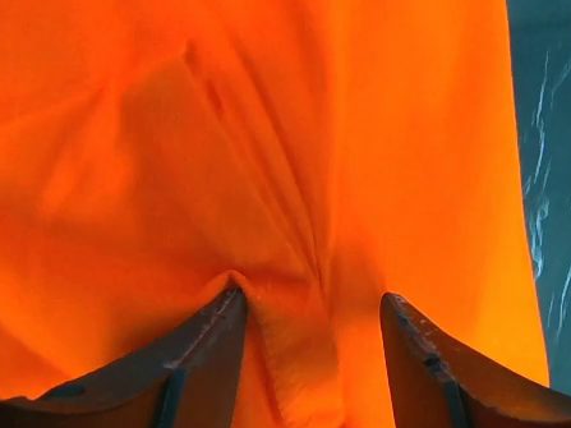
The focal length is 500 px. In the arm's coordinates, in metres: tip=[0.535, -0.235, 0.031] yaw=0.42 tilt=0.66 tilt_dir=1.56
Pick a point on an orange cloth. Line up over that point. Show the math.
Orange cloth: pixel (156, 114)
Going straight down, the gripper lands at: (311, 302)
Offset right in the image ≈ -0.041 m
Offset up in the image ≈ 0.055 m
Image right, in the arm's axes = (cos(yaw), sin(yaw)) = (cos(0.42), sin(0.42)) = (0.913, 0.408)
Image up, in the arm's axes = (-sin(yaw), cos(yaw)) = (-0.408, 0.913)
Move = offset right × image right + offset up × image up = -0.041 × (0.913, 0.408) + 0.055 × (-0.408, 0.913) = (-0.060, 0.033) m
New position = tip + move = (0.535, -0.235) + (-0.060, 0.033) = (0.475, -0.202) m
Distance to move = √((-0.060)² + 0.033²) = 0.068 m
Already lined up (within 0.02 m)? 0.068 ≥ 0.02, so no
